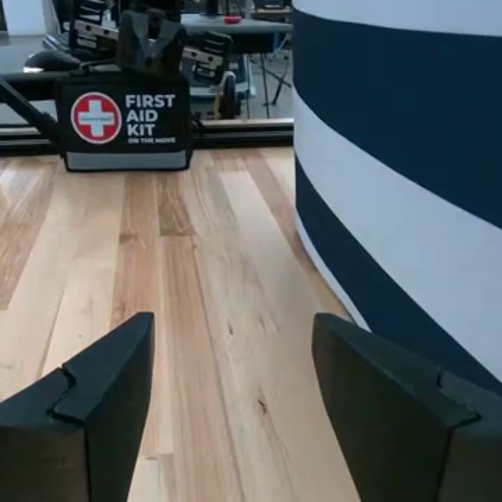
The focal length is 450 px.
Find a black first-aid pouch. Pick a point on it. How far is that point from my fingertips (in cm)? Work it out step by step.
Where the fingertips would meet: pixel (233, 330), depth ≈ 10.9 cm
Black first-aid pouch: pixel (124, 112), depth ≈ 59.5 cm
Ahead = object depth - fingertip depth = 59.5 - 10.9 = 48.6 cm
Right of the fingertips ≈ -9.7 cm
Down from the fingertips ≈ -20.4 cm
Straight-line distance = sqrt(ahead^2 + right^2 + down^2) = sqrt(48.6^2 + (-9.7)^2 + (-20.4)^2) = 53.6 cm
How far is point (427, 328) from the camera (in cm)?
23.6
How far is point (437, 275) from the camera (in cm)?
21.6
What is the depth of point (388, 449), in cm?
7.2
